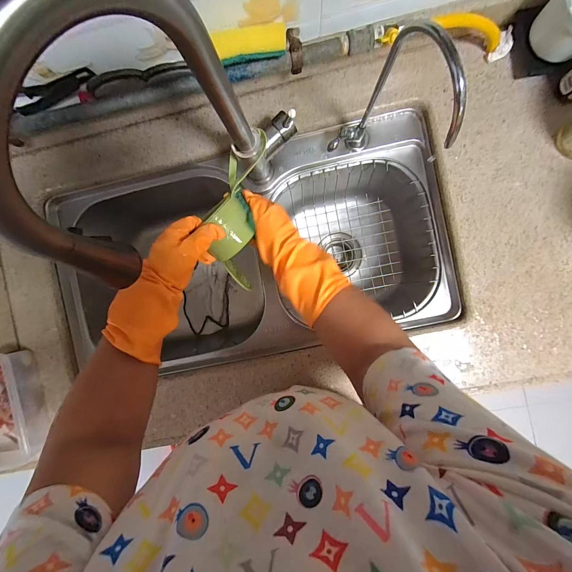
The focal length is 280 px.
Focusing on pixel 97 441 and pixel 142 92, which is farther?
pixel 142 92

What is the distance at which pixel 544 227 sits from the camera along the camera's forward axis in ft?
1.476

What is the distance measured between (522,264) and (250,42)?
52.7 centimetres

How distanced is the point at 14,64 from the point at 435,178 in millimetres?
521

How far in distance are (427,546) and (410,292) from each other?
1.756ft

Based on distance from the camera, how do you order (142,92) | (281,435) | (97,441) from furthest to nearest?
(142,92)
(97,441)
(281,435)

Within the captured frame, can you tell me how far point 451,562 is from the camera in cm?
13.7

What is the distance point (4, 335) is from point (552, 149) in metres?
0.983

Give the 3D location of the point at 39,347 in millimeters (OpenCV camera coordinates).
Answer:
(-461, 116, 518)

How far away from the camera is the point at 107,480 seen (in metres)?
0.246

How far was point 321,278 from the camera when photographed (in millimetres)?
364

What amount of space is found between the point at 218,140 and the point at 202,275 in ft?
1.105

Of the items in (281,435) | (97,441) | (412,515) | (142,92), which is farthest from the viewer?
(142,92)

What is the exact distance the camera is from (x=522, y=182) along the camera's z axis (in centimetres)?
45.1

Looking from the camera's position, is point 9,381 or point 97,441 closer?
point 97,441

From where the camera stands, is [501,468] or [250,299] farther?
[250,299]

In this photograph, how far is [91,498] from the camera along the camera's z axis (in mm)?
216

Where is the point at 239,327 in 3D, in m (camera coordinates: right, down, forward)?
(-0.121, 0.108, 0.716)

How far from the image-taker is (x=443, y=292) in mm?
502

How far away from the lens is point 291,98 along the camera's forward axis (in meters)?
0.482

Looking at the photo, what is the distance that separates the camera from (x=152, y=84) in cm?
40.2

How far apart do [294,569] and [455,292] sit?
1.519 ft

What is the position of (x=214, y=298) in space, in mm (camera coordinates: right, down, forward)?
(-185, 32, 714)
